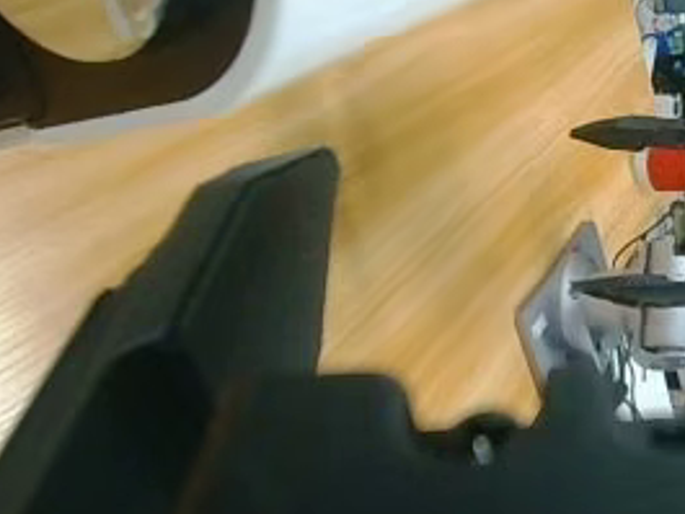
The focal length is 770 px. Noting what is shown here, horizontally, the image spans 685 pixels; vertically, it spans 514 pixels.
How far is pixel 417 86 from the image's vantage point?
558 mm

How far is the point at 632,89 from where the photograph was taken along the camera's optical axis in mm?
927

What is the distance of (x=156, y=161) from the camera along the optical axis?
15.52 inches

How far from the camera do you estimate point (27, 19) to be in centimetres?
18.4

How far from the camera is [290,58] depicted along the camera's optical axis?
18.0cm

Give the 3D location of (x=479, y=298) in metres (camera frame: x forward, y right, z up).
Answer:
(0.614, 0.107, -0.034)

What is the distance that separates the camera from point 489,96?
0.638 m

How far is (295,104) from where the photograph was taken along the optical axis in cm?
46.4

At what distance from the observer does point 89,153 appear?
37.0 centimetres

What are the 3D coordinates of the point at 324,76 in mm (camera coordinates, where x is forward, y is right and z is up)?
(483, -11, 111)

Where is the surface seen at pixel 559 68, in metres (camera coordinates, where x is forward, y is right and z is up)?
(0.747, 0.215, 0.192)

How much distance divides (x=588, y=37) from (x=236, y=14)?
2.415ft

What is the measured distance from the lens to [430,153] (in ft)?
1.861

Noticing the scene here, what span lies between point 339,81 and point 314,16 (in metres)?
0.327
